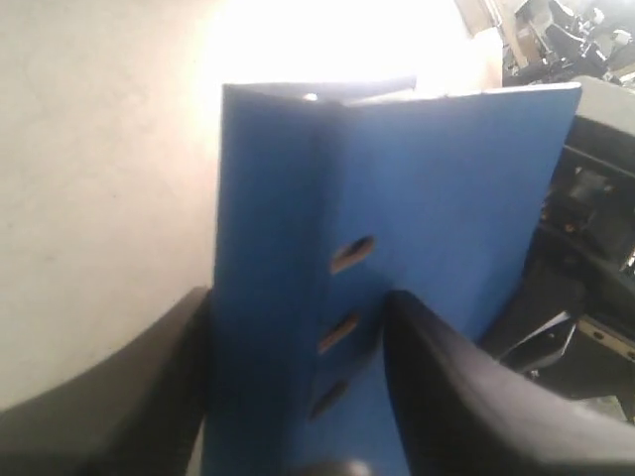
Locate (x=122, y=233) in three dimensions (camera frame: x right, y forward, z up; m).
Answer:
(-0.076, 0.192, -0.007)

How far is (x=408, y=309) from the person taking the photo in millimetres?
108

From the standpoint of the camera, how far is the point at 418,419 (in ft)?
0.32

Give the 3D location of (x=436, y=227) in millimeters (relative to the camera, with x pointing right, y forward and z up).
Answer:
(30, 123, -3)

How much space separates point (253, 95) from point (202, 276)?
14.8cm

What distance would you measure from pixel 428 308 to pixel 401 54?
53.4 centimetres

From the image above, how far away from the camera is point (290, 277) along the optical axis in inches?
3.46

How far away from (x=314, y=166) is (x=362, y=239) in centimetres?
2.2

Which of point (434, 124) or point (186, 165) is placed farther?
point (186, 165)

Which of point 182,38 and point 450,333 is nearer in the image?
point 450,333

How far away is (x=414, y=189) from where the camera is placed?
4.18 inches

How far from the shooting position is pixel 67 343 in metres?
0.16

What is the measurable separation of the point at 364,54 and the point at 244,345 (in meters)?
0.44

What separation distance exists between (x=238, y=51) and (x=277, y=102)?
0.24 metres

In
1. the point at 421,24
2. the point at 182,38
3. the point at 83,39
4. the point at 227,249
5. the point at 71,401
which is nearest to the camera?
the point at 71,401

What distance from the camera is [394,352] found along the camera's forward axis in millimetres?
114

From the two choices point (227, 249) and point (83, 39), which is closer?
point (227, 249)

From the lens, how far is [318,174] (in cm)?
8.1

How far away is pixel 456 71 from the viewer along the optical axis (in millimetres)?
816

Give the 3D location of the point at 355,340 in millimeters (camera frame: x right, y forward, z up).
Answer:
(9, 108, -28)

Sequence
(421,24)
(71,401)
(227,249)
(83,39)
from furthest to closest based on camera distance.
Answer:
(421,24) > (83,39) > (227,249) > (71,401)

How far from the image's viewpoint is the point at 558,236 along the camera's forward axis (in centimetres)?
21.8

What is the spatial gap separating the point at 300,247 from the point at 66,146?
140 mm
